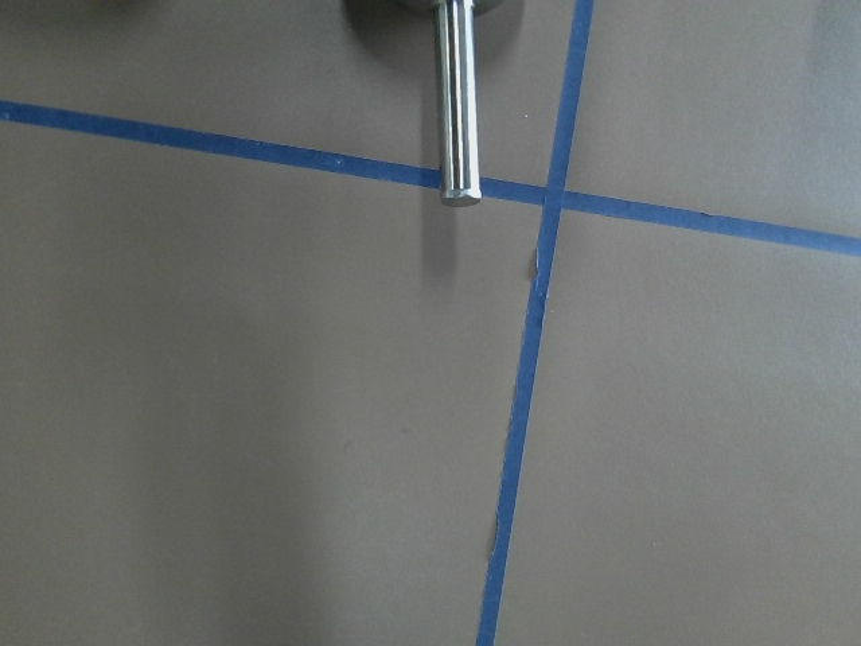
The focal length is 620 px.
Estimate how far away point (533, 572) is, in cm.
35.2
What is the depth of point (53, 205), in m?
0.320
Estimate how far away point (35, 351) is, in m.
0.323
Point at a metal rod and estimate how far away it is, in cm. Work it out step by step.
Position in the image: (455, 37)
Endpoints: (440, 103), (475, 102)
Apparent size = sqrt((475 - 440)^2 + (103 - 102)^2) = 35 px
True size ≈ 1.6 cm
Distance = focal length * true size / apparent size = 620 * 1.6 / 35 = 28.3 cm
